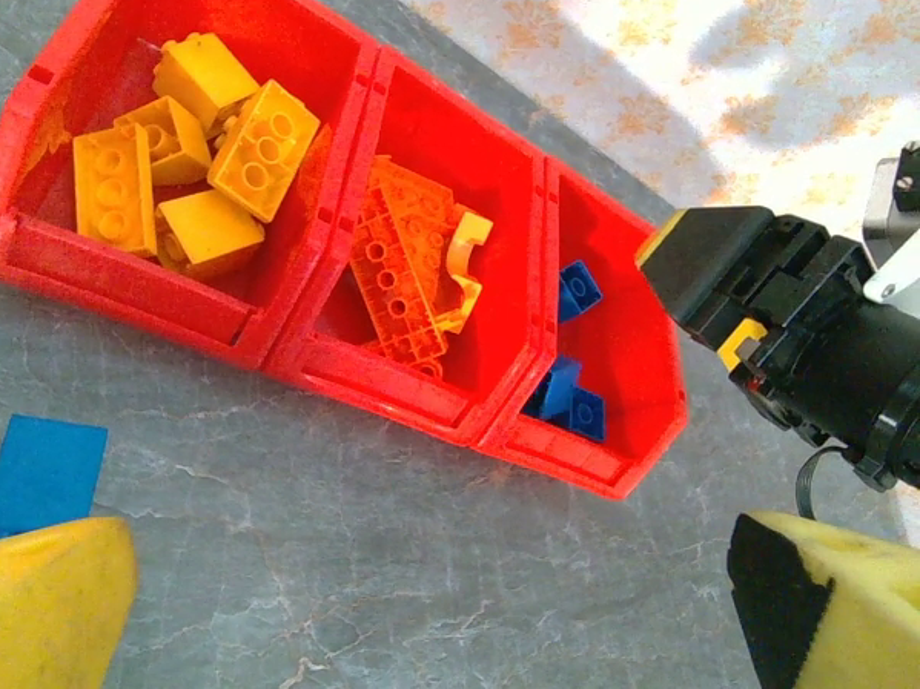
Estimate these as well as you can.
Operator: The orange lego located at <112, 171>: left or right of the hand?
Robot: Looks like left.
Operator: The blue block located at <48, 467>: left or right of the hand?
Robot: Looks like left.
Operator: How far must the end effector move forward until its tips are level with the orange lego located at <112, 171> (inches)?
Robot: The orange lego located at <112, 171>: 8.0 inches.
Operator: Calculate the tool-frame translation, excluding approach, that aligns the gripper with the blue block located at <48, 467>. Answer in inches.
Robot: Move 5.2 inches to the left and 2.6 inches down.
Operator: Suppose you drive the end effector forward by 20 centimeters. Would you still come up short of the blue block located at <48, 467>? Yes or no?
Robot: No.
